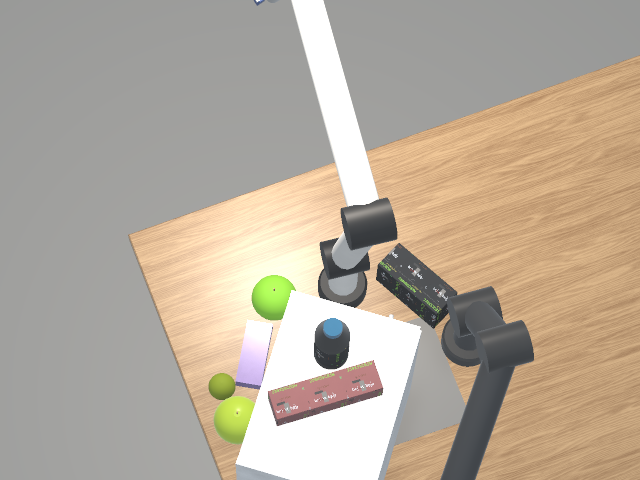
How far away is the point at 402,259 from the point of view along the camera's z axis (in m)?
3.631

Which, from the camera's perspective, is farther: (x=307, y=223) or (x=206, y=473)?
(x=206, y=473)

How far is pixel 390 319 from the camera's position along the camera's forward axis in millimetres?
3320

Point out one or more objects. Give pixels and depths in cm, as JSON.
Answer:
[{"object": "bottle", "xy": [331, 343], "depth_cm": 319.4}, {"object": "box", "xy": [415, 285], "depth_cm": 361.3}]

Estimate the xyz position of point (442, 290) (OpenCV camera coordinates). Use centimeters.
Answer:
(21.6, 8.9, 361.1)

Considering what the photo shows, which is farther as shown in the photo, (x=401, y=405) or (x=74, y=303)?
(x=74, y=303)

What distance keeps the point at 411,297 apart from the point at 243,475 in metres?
0.528

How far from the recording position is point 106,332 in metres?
4.448

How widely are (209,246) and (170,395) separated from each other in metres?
0.761

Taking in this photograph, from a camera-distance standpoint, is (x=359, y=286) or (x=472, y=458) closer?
(x=472, y=458)

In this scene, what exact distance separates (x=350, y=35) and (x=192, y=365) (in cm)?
133.0

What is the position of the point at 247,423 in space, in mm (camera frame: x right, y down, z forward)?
(-124, 315, 3521)

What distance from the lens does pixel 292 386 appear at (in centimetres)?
323.6

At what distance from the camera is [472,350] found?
3.615m

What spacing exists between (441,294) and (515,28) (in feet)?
4.262

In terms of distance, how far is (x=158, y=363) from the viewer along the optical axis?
4424 millimetres

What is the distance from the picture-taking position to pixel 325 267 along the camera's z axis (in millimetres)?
3546

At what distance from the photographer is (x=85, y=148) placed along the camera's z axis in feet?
15.124
